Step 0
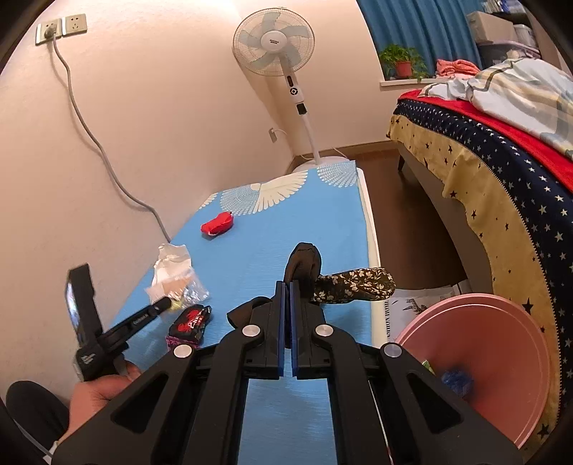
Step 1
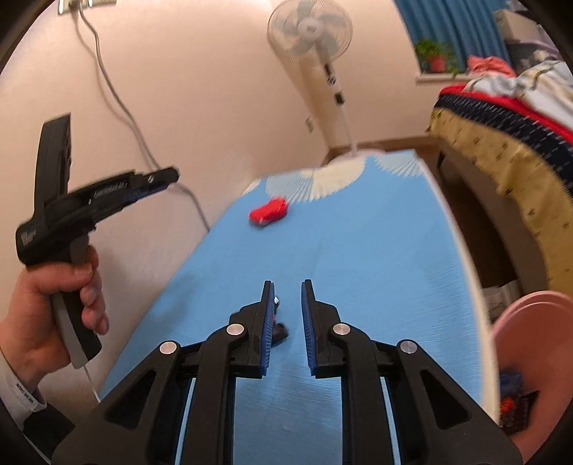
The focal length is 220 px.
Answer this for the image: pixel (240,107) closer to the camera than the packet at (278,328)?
Nope.
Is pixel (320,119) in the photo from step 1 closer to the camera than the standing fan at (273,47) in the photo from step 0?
Nope.
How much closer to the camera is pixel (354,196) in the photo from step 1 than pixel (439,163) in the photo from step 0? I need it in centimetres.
8.3
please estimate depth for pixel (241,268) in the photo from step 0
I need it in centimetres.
35.7
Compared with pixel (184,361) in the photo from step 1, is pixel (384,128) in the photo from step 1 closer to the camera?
Nope.
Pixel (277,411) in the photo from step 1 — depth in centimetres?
15.4
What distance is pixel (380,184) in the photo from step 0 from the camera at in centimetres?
108.9
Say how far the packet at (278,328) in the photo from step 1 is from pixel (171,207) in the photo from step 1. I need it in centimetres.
32.2
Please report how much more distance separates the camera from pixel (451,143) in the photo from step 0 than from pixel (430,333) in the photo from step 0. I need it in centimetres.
14.3
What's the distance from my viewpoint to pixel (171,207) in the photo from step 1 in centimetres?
39.3
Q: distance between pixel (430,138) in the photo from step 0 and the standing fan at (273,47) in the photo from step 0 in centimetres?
90.4
